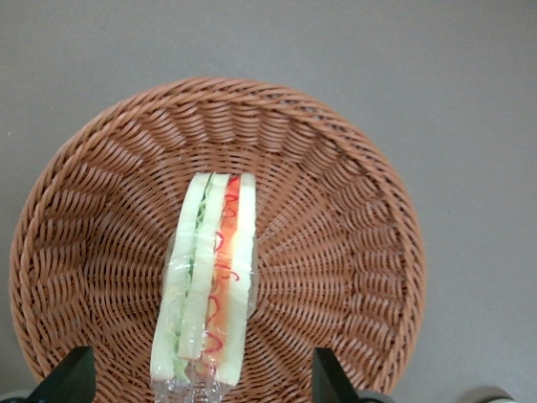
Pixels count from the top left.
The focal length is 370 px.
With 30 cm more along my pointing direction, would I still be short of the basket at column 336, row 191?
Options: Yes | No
No
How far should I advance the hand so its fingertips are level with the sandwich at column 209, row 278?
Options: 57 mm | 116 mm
57 mm
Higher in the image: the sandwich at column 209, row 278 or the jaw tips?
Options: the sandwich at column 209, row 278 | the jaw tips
the sandwich at column 209, row 278
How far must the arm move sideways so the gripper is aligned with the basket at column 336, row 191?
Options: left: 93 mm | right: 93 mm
right: 93 mm
